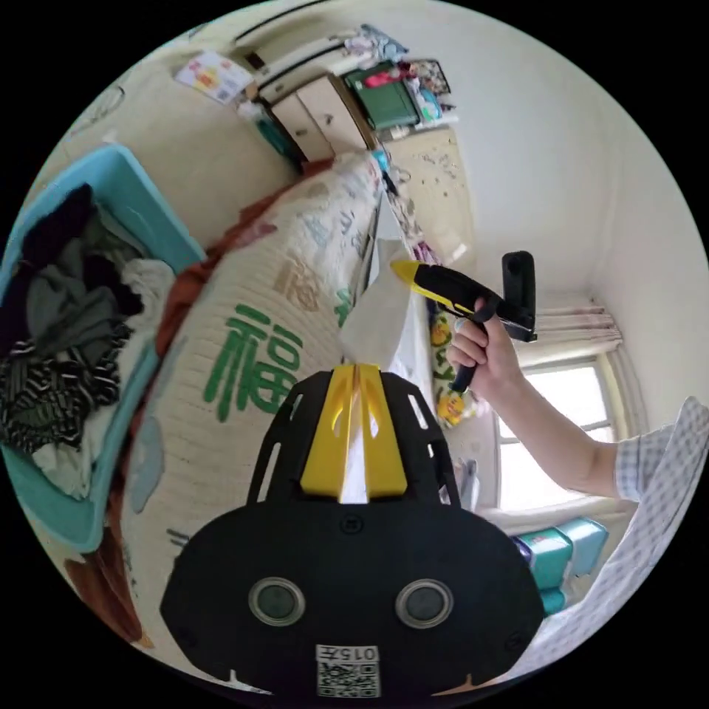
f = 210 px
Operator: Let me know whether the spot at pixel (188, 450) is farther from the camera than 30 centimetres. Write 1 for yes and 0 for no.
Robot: 0
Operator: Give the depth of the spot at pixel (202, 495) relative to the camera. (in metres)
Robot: 0.114
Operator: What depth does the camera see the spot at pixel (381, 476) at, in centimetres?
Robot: 6.4
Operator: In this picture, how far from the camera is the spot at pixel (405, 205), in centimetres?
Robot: 115.3
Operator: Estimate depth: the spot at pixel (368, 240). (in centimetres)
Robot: 53.0
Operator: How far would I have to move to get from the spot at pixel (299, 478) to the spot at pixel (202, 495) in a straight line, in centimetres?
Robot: 13.2
